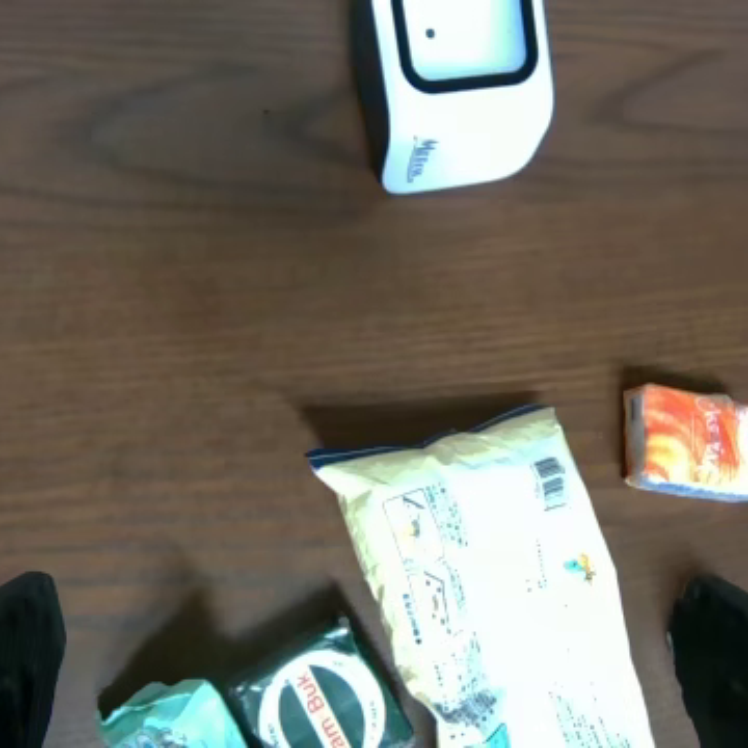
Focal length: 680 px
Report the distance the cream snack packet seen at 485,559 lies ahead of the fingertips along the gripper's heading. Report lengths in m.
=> Approximately 0.16 m.
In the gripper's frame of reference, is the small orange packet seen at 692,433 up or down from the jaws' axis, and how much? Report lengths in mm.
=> Shift 106 mm down.
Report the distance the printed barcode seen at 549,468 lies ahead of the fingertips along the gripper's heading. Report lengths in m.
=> Approximately 0.19 m.
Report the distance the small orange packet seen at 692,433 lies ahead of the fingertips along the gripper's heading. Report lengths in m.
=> Approximately 0.23 m.
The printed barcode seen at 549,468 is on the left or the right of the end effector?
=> Right, I think.
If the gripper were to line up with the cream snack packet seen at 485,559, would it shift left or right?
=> The cream snack packet seen at 485,559? right.
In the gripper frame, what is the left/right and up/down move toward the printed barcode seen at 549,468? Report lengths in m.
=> To center the printed barcode seen at 549,468 on the tool axis, the gripper moves 0.09 m to the right and 0.10 m down.
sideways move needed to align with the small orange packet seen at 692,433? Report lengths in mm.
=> My estimate is 169 mm to the right.
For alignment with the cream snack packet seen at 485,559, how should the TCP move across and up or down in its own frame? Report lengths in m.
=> Shift 0.05 m to the right and 0.13 m down.
